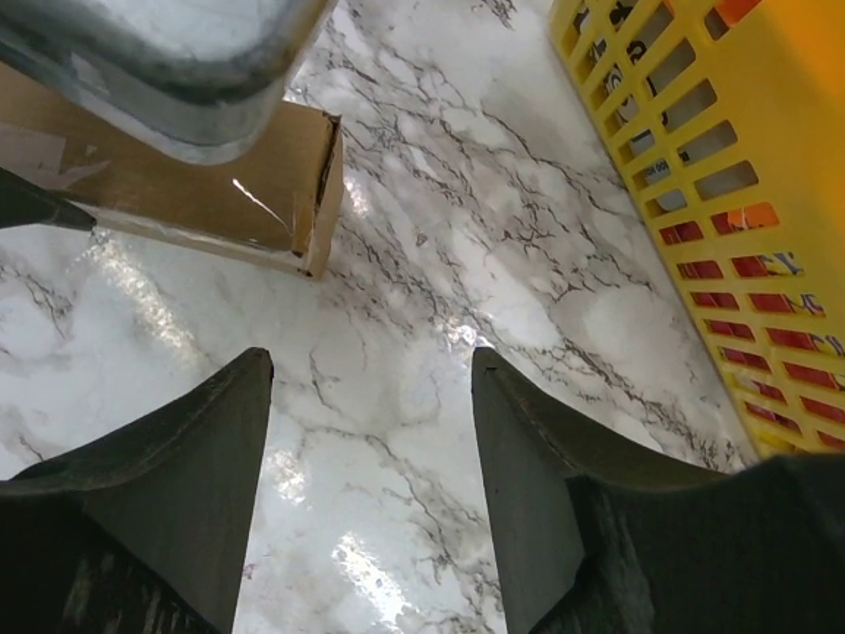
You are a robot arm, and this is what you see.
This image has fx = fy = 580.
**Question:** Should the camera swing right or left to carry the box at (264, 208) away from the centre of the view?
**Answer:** Right.

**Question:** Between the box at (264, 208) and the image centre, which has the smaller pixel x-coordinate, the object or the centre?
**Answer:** The object.

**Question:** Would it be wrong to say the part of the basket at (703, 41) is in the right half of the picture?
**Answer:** No.

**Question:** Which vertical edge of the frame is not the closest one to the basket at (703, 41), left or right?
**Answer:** Left.

